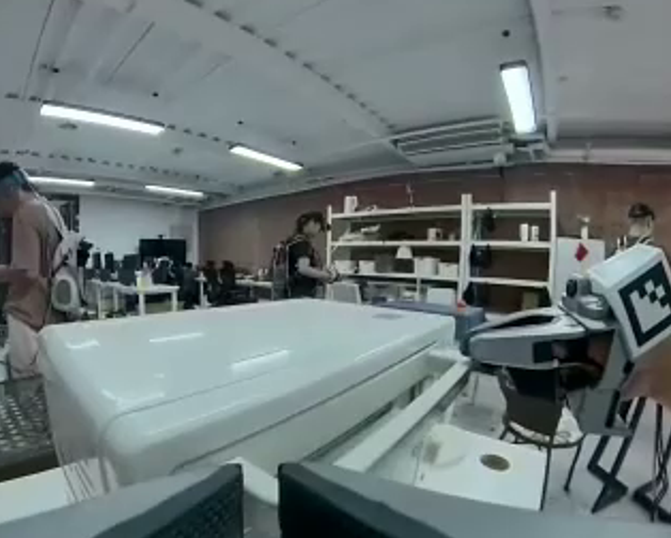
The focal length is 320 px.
The additional distance from the camera to the point at 276,148, beyond the point at 481,152, is 0.76 m.
From the camera's viewpoint, the closer of the point at 419,124 and the point at 206,244 is the point at 419,124.
The scene depth at the point at 360,361 is 0.22 m.
The z-distance from the camera to the point at 308,195 is 5.26 m.
Along the camera's viewing axis, the point at 148,88 is 2.70 m out.
The segment joining the point at 276,148 and the point at 481,152 has a length of 2.80 m.
The direct distance between the point at 206,244 and the point at 148,88 works out to 3.56 m.
